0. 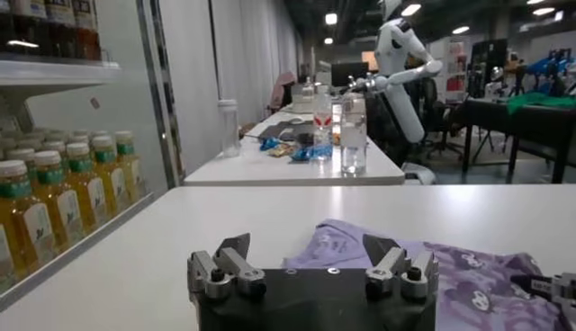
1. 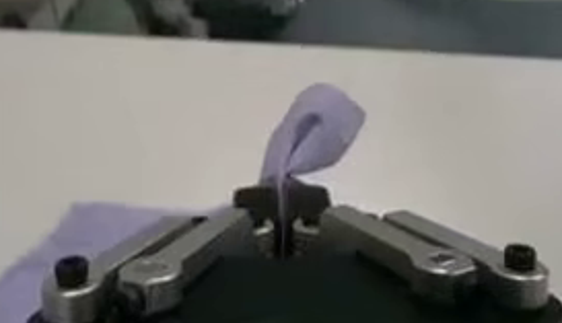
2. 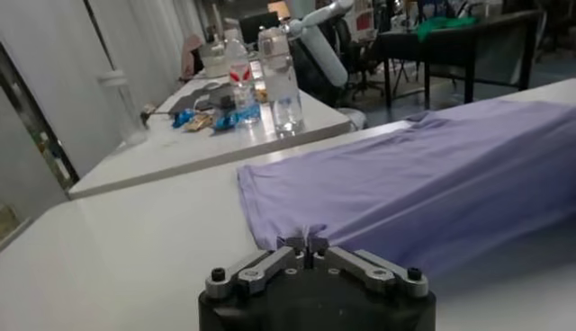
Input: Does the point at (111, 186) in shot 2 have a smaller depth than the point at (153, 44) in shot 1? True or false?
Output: false
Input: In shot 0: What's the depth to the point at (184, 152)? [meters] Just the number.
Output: 2.44
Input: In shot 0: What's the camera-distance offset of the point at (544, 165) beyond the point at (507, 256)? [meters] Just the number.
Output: 2.82
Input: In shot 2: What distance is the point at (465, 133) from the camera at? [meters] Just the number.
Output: 0.45
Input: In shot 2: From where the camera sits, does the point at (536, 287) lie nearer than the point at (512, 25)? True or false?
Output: true
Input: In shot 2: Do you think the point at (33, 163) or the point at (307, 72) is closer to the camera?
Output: point at (33, 163)
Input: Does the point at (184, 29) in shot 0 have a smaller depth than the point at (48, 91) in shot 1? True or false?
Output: false
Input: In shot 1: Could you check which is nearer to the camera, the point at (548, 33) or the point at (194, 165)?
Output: point at (194, 165)
